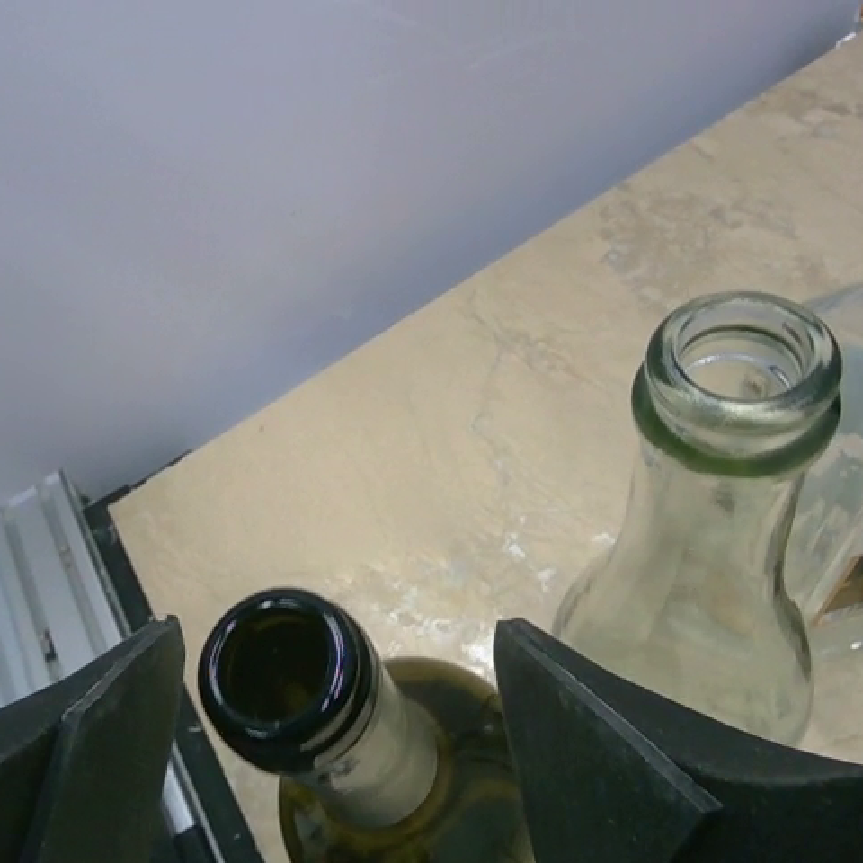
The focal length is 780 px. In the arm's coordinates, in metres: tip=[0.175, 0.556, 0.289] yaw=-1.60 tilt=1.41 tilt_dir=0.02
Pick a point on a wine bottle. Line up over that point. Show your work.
Wine bottle: pixel (367, 765)
Going straight down, the gripper lands at: (337, 633)
Error right in the image ≈ 0.005 m
Error up in the image ≈ -0.023 m
Image right, in the arm's axes = (cos(yaw), sin(yaw)) = (cos(-1.60), sin(-1.60)) = (-0.029, -1.000)
Image up, in the arm's axes = (-sin(yaw), cos(yaw)) = (1.000, -0.029)
Move = error right × image right + error up × image up = 0.005 × (-0.029, -1.000) + (-0.023) × (1.000, -0.029) = (-0.023, -0.004) m
Target = tip + move = (0.175, 0.556) + (-0.023, -0.004) = (0.152, 0.552) m
Distance to move = √((-0.023)² + (-0.004)²) = 0.023 m
Already lined up (within 0.02 m)? 0.023 ≥ 0.02, so no
